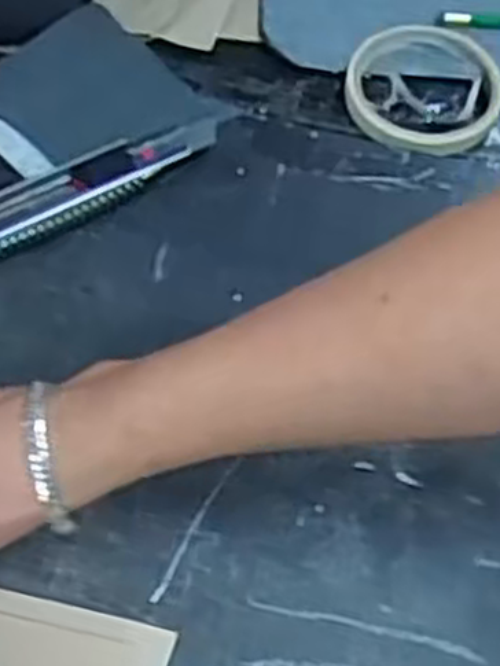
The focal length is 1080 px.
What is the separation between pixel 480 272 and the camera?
34.8cm

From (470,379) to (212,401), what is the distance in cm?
8.9

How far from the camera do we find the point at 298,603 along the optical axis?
18.10 inches

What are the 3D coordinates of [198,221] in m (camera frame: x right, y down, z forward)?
(-0.027, -0.057, 0.564)

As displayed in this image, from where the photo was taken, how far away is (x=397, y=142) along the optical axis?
60.4 cm

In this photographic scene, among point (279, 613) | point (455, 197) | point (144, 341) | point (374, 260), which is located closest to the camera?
point (374, 260)

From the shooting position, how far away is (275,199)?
577 millimetres

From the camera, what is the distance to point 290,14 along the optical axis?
666 mm

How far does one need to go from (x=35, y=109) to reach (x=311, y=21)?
0.18 meters

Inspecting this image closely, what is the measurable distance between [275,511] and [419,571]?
0.07 m

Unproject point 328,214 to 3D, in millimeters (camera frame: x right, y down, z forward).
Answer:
(41, -61, 575)

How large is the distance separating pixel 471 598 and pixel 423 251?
18.1 centimetres

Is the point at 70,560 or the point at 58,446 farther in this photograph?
the point at 70,560

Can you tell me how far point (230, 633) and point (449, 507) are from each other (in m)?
0.12

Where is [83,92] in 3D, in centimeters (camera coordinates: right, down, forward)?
(-9.2, -13.2, 60.4)

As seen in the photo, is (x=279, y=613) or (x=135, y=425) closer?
(x=135, y=425)

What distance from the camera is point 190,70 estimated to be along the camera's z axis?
650 mm

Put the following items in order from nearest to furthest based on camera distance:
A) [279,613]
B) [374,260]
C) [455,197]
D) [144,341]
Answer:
1. [374,260]
2. [279,613]
3. [144,341]
4. [455,197]

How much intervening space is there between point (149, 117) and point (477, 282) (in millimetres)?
296

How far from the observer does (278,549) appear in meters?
0.47

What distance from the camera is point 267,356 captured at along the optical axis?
375mm

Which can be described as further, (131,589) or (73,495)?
(131,589)

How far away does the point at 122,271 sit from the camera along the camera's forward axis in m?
0.54
